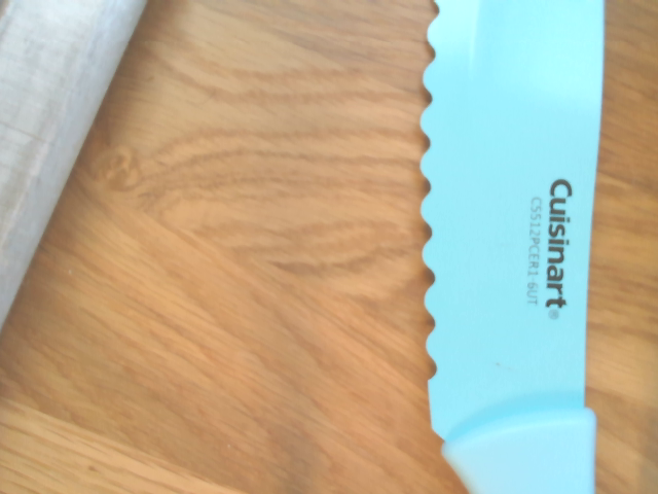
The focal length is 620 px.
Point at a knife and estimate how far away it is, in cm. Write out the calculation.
Position in the image: (510, 122)
Edges: (426, 244), (588, 248)
Apparent size = √((588 - 426)² + (248 - 244)²) = 162 px
True size ≈ 3.7 cm
Distance = focal length · true size / apparent size = 620 · 3.7 / 162 = 14.2 cm
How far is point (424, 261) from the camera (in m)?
0.146
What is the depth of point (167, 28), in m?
0.146
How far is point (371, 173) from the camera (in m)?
0.147
